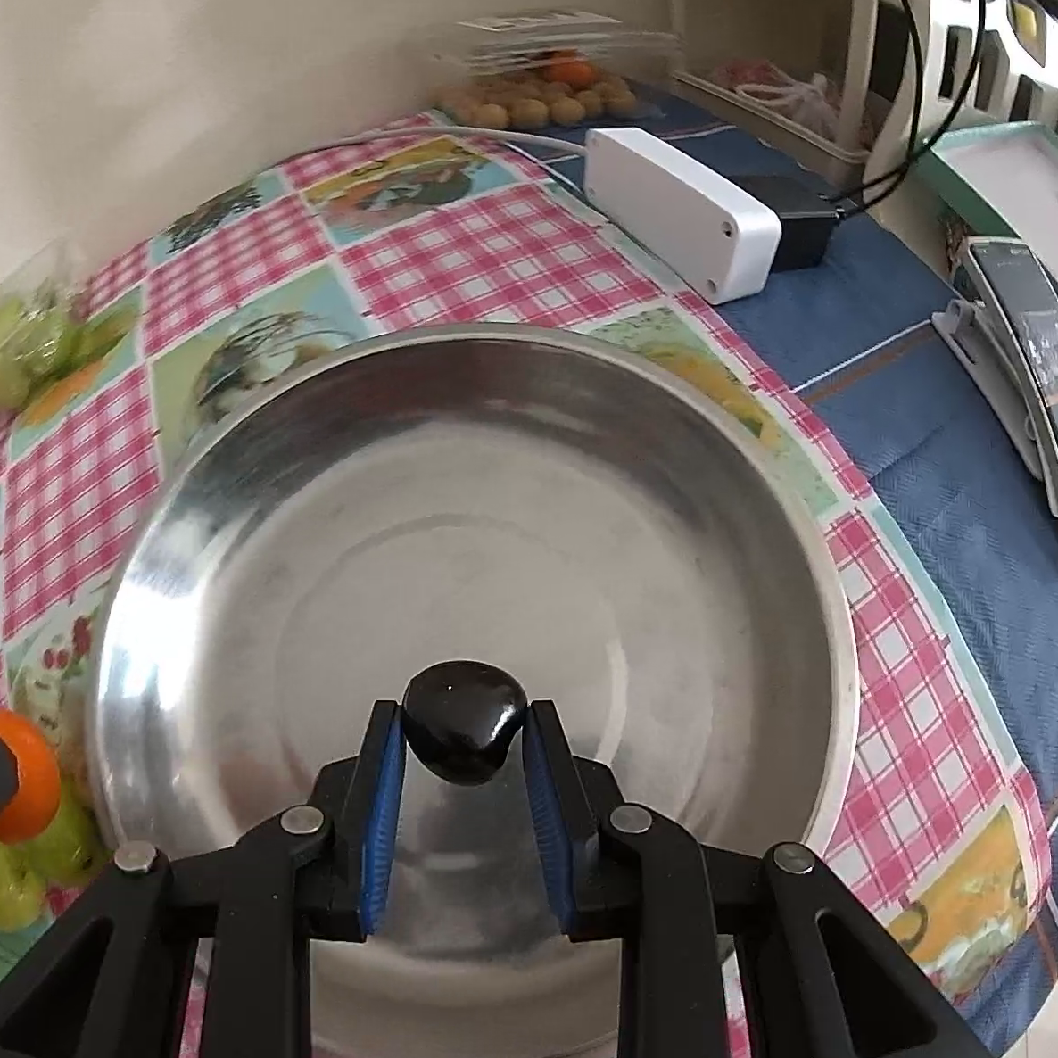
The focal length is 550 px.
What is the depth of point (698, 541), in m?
0.162
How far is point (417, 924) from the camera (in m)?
0.142
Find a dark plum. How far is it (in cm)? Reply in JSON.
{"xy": [462, 733], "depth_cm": 11.1}
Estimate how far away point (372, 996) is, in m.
0.124
